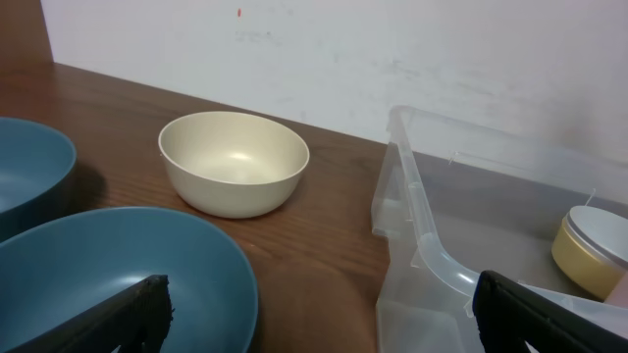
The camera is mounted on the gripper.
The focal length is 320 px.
Q1. Where does the cream bowl at (236, 157) sit laterally compared with the fingertips?
A1. 109 mm to the left.

Q2. Is the cream bowl at (236, 157) beyond where the jaws end up after a 100 mm advance along their pointing direction?
A2. yep

Q3. How far does the blue bowl at (77, 259) sit to either side of the jaws?
A3. For the blue bowl at (77, 259): 182 mm to the left.

